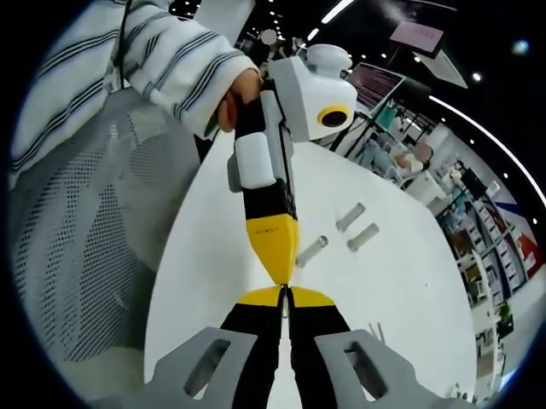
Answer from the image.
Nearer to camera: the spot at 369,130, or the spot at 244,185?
The spot at 244,185.
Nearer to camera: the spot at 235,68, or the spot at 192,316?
The spot at 235,68.
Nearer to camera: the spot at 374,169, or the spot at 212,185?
The spot at 212,185.
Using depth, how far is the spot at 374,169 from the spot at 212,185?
80.5 inches.
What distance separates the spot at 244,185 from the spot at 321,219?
9.9 inches.
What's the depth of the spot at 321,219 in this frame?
13.1 inches.
